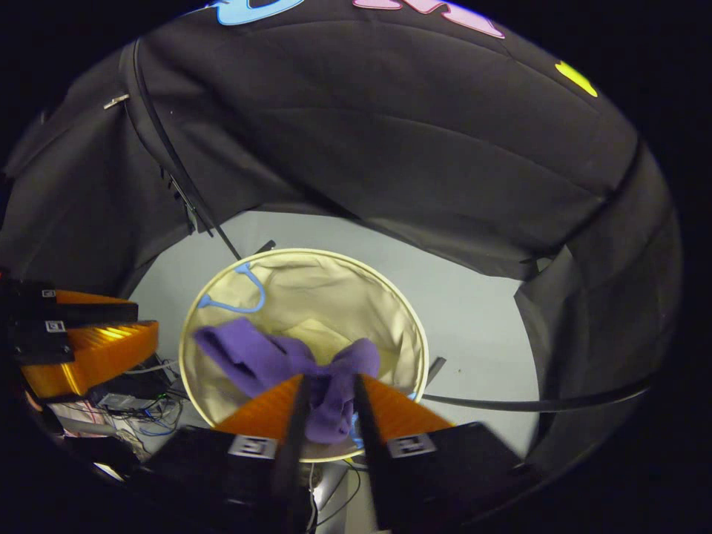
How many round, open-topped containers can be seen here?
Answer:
One
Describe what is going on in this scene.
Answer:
A gripper with orange fingers is positioned over purple fabric in a pale, round bin with a blue handle. The bin sits on a grey surface enclosed by black fabric walls. Cables and some electronics are visible at the lower left, along with another orange-fingered gripper.
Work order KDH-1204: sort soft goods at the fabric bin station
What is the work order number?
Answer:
KDH-1204
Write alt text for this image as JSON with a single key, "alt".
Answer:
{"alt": "Wrist camera view of an orange-tipped gripper above a cream round bin with purple fabric in it, surrounded by dark fabric walls"}
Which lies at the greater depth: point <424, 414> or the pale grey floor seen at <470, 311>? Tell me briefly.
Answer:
It would be the pale grey floor seen at <470, 311>.
